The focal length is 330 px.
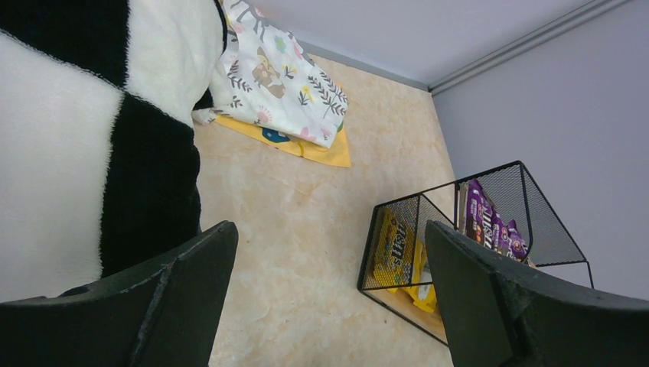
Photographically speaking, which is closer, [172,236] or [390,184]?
[172,236]

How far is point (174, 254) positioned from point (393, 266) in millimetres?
454

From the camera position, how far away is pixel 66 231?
0.139 metres

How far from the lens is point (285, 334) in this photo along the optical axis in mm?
405

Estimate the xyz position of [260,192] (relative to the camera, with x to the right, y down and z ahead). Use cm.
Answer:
(-9.1, 1.1, 43.5)

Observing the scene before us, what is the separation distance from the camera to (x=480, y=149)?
89.5 cm

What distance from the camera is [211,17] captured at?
0.277 metres

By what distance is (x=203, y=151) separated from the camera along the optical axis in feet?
1.296

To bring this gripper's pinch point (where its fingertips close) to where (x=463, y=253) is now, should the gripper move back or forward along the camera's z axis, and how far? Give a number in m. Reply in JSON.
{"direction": "back", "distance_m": 0.042}

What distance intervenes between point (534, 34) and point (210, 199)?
32.67 inches

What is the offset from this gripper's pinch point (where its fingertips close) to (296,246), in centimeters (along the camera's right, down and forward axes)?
(-4.5, 6.7, 30.5)

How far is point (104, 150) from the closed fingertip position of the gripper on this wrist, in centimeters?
11.7

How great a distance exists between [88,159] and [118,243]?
0.042 metres

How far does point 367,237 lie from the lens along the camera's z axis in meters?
0.561

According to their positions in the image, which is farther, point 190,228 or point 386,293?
point 386,293

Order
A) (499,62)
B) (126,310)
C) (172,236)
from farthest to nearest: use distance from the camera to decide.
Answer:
1. (499,62)
2. (172,236)
3. (126,310)

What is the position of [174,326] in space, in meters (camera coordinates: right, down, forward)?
(-0.042, 0.039, 0.088)

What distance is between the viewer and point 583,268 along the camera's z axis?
748mm

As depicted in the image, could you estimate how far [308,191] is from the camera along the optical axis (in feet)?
1.623

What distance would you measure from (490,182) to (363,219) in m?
0.208

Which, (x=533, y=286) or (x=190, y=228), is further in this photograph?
(x=190, y=228)

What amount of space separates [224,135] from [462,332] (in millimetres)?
376

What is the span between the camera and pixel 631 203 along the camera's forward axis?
0.687m

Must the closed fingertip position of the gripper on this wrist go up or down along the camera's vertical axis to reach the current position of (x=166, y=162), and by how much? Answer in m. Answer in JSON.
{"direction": "up", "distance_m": 0.032}

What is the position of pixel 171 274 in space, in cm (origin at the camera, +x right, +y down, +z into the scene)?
(-4.2, 2.4, 8.7)

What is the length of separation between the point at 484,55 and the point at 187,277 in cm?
94.6

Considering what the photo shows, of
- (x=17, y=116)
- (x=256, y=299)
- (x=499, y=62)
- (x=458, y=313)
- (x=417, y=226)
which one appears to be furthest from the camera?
(x=499, y=62)
